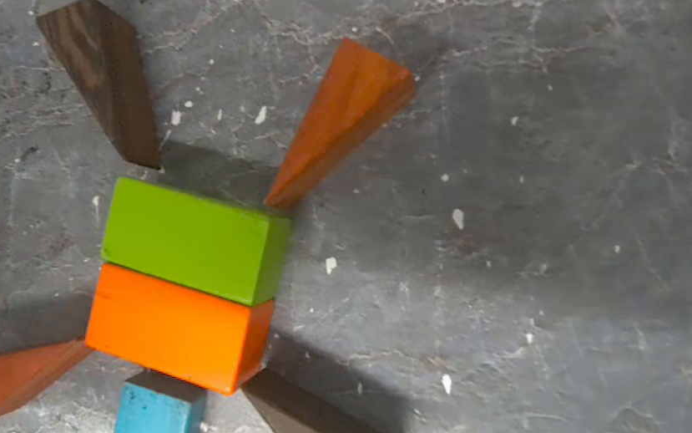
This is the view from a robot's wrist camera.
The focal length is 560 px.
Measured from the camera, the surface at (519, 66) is 20.5 centimeters away.
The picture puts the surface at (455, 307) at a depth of 20.6 centimeters.
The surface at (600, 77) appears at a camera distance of 20.1 centimeters.
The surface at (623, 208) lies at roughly 19.8 centimeters from the camera.
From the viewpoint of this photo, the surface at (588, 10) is 20.2 centimeters away.
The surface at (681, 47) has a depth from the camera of 19.7 centimeters.
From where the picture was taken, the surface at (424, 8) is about 21.2 centimeters away.
